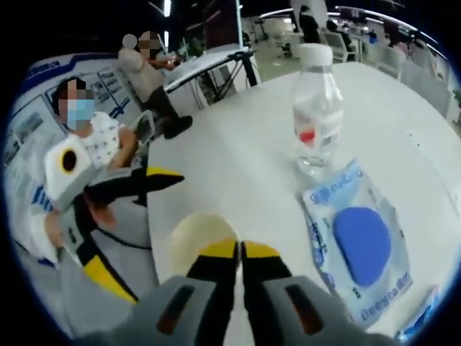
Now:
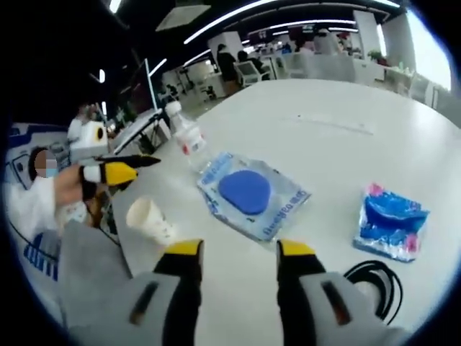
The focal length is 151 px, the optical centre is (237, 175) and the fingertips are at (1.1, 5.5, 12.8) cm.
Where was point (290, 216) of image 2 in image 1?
[389, 306]
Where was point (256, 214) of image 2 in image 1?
[364, 287]
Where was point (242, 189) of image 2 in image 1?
[364, 243]
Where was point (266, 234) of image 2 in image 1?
[363, 319]
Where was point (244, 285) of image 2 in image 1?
out of view
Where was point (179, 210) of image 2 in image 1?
[261, 225]
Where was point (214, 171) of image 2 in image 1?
[333, 188]
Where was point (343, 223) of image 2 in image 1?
out of view
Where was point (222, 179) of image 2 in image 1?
[342, 209]
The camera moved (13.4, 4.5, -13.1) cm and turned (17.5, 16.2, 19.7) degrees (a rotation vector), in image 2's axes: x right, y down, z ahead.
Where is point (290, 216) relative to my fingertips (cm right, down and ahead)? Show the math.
Same point in image 1: (389, 306)
Lens distortion: too large to triangulate
Depth by eye ≈ 19.0 cm
Right of the camera ≈ 7.1 cm
Down from the camera ≈ 5.6 cm
Offset = (right, down, depth) - fingertips = (7.1, 5.6, 19.0) - (1.1, 5.5, 12.8) = (6.0, 0.1, 6.2) cm
Would the fingertips close on that exact spot? no
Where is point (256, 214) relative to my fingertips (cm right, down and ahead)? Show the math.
Same point in image 1: (364, 287)
Lens distortion: too large to triangulate
Depth by eye ≈ 22.9 cm
Right of the camera ≈ 2.9 cm
Down from the camera ≈ 6.2 cm
Offset = (right, down, depth) - fingertips = (2.9, 6.2, 22.9) - (1.1, 5.5, 12.8) = (1.8, 0.7, 10.1) cm
Would the fingertips close on that exact spot? no
